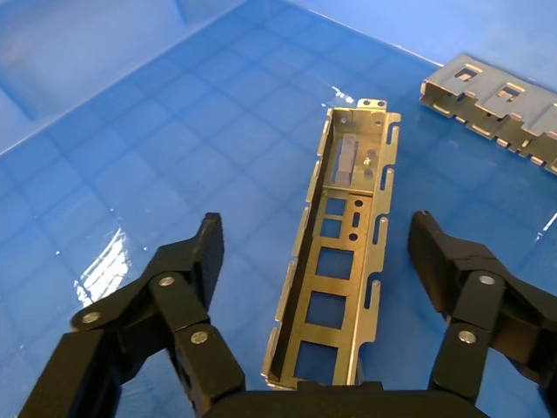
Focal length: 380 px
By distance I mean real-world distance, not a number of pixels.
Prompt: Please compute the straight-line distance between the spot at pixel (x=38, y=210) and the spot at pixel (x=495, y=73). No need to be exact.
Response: About 26cm, straight-line.

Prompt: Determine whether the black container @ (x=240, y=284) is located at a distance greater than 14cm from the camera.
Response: No black container in view, so I can't say.

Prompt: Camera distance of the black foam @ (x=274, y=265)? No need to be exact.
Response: This photo doesn't show any black foam.

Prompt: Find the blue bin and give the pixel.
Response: (x=54, y=156)

